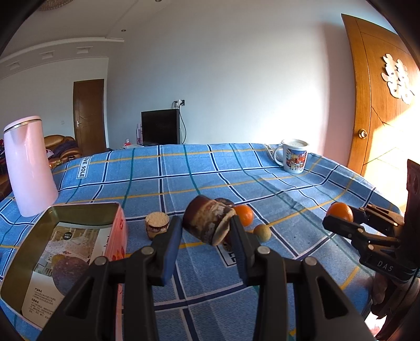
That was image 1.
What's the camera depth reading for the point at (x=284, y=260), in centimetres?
roughly 6.9 cm
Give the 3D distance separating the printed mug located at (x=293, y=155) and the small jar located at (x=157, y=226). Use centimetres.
roughly 43.7 cm
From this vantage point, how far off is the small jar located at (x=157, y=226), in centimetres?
roughly 19.0 cm
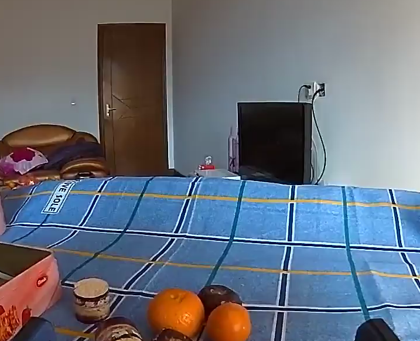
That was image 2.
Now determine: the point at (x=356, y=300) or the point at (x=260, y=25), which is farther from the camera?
the point at (x=260, y=25)
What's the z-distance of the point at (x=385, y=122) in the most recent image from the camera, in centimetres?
roughly 141.8 cm
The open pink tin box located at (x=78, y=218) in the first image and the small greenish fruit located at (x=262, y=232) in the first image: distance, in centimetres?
roughly 28.3 cm
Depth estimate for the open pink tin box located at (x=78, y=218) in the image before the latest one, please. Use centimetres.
roughly 18.7 cm
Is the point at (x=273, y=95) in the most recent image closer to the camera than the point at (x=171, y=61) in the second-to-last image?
no
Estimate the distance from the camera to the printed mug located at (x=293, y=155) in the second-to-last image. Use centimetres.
roughly 45.2 cm
